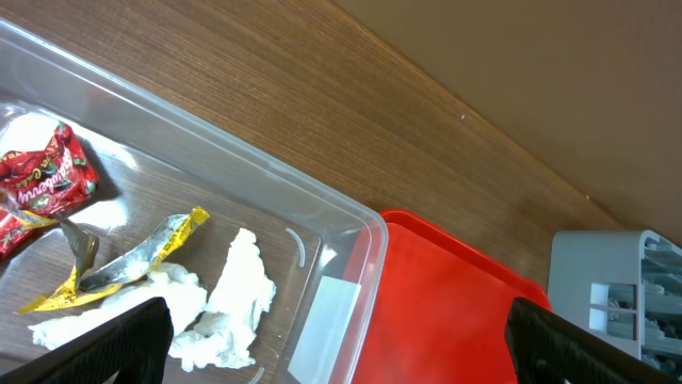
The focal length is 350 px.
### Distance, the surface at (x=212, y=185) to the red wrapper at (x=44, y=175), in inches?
Just about 4.4 inches.

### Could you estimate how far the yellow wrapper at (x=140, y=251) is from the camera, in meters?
It's about 0.239 meters away.

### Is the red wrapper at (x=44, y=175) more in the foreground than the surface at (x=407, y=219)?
yes

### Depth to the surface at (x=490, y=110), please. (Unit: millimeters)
Depth: 446 millimeters.

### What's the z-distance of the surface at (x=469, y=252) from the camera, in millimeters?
Around 395 millimeters.

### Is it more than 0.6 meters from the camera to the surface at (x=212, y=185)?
no

